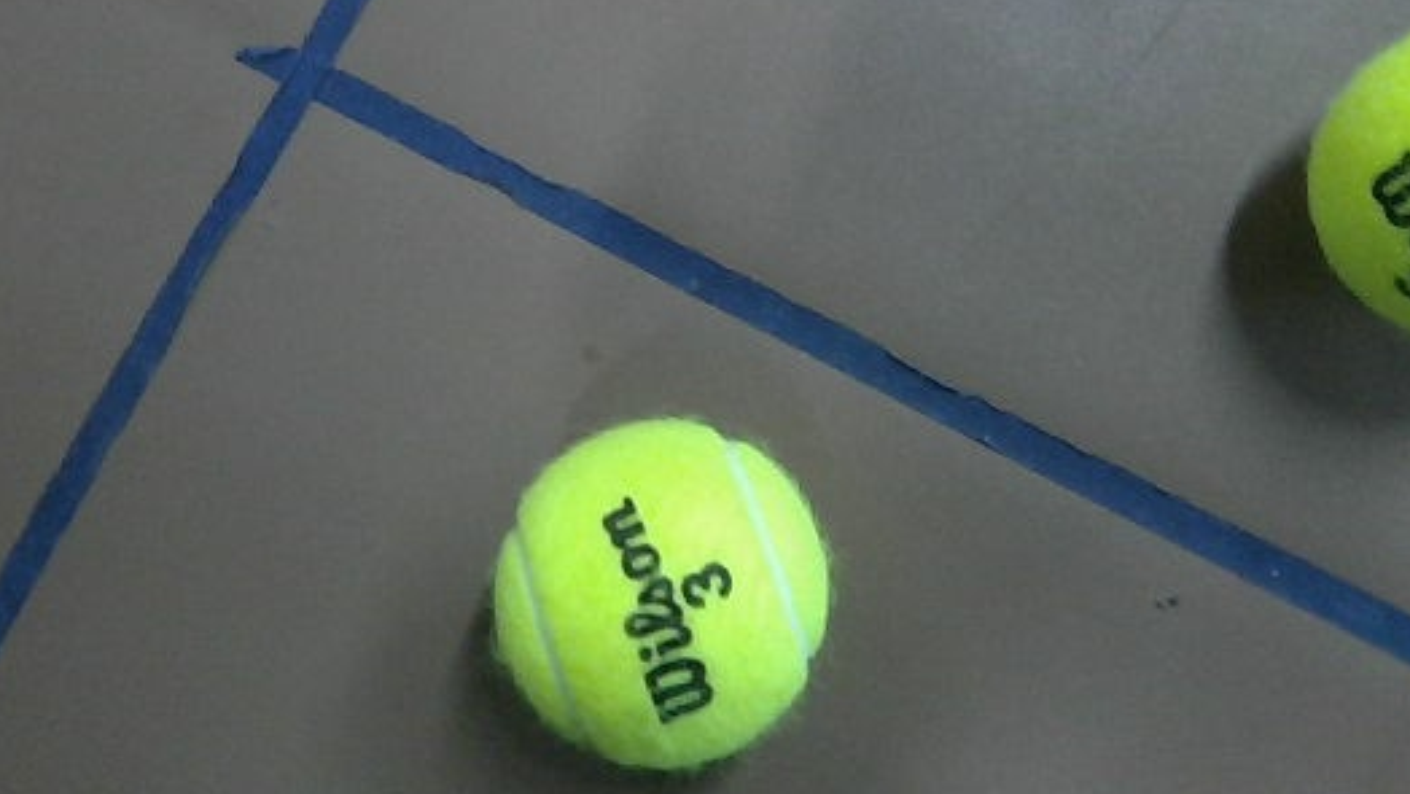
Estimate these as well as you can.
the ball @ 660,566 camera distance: 23cm
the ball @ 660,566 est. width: 6cm
